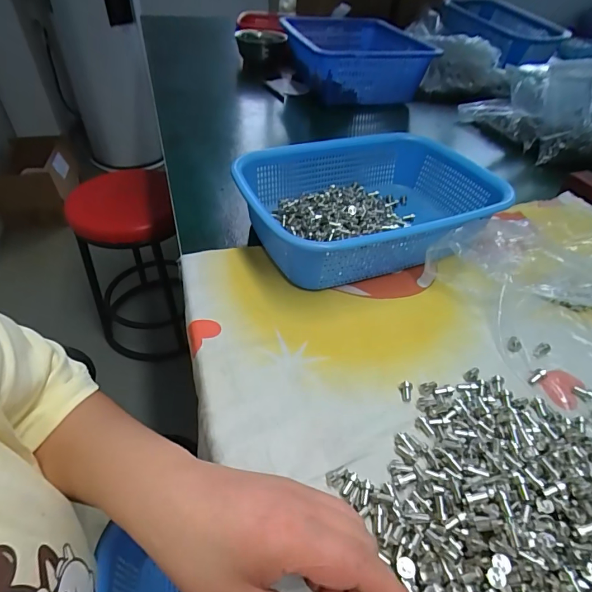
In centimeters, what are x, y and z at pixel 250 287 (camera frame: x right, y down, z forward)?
(-4.7, -0.9, 40.4)

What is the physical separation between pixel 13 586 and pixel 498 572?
0.247m

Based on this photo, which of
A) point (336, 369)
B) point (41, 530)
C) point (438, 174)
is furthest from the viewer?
point (438, 174)

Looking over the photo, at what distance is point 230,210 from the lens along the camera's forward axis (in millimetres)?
521

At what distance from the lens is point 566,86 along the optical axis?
634 millimetres

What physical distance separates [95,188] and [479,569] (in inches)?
42.36

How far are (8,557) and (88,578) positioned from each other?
6.2cm

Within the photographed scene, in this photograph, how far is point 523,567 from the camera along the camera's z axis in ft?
0.735

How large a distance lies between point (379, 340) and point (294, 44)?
85.5 centimetres

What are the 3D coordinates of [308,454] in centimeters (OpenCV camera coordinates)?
(0.9, 11.0, 27.4)

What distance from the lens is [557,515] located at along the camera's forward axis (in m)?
0.245

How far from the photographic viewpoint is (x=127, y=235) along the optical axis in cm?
100.4

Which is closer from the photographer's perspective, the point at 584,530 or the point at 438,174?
the point at 584,530

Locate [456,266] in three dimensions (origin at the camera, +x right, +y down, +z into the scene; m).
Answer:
(0.178, -0.033, 0.435)

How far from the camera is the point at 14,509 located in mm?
199

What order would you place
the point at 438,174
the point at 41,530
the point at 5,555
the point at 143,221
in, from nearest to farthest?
the point at 5,555 < the point at 41,530 < the point at 438,174 < the point at 143,221

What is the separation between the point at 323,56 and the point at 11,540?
79.6 cm

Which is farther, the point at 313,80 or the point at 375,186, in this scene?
the point at 313,80

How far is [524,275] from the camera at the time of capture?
0.370 metres

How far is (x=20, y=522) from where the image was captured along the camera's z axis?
0.651ft

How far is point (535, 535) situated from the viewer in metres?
0.237

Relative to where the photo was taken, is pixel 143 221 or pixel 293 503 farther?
pixel 143 221

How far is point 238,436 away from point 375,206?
1.087 feet
